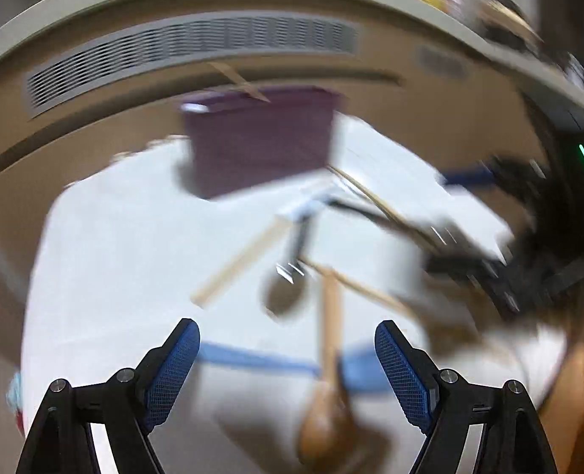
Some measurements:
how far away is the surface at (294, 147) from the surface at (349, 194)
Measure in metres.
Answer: 0.085m.
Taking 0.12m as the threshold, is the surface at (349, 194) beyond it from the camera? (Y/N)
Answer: Y.
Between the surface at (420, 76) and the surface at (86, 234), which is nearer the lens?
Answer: The surface at (86, 234).
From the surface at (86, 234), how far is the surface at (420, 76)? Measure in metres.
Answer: 0.753m.
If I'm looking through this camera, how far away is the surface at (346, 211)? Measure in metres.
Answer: 0.277m.
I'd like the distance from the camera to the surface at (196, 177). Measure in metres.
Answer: 0.267m.
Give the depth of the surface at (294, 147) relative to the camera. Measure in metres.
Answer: 0.292m.
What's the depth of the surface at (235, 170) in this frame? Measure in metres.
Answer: 0.276m.
